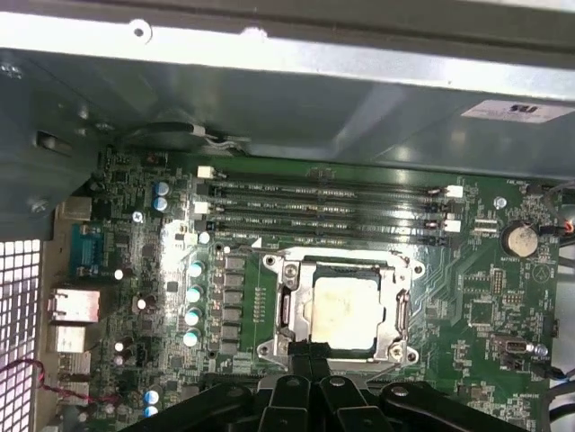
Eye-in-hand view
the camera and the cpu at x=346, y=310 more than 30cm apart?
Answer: no
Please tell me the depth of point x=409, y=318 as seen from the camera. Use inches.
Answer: around 8.9in
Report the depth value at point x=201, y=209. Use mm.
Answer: around 203mm
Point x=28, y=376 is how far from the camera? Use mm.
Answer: around 177mm
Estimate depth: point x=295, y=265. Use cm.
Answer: around 22.0cm
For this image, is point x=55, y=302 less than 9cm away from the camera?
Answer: no
